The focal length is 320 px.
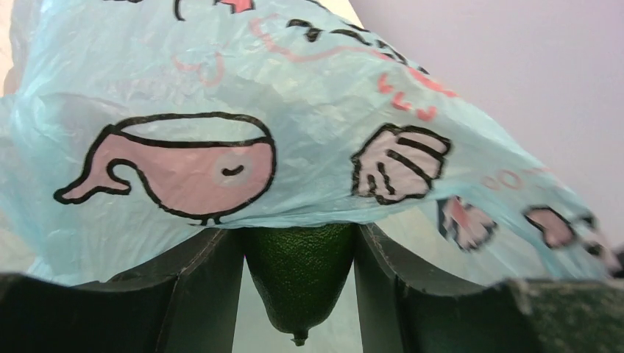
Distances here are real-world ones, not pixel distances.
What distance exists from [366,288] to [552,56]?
0.504 metres

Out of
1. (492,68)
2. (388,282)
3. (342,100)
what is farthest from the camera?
(492,68)

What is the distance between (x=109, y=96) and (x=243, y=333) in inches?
8.73

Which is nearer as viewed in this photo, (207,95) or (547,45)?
(207,95)

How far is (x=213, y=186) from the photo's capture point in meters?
0.098

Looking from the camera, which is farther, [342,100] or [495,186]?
[495,186]

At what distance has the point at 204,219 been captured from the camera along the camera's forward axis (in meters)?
0.102

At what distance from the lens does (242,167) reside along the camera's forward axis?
0.097 m

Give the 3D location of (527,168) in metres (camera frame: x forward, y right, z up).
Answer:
(0.117, 0.081, 0.005)

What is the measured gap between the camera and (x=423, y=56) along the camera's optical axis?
1.810ft

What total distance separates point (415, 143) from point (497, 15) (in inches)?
19.39

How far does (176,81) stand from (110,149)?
30 millimetres

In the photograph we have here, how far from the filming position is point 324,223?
4.40 inches

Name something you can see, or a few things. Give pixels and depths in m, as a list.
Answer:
- dark green oblong fruit (298, 276): 0.115 m

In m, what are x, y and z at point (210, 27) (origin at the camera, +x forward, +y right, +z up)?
(0.096, -0.030, 0.047)

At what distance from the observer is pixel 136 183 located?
99mm

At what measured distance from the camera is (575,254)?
4.92 inches

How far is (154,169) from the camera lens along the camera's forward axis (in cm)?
9.7
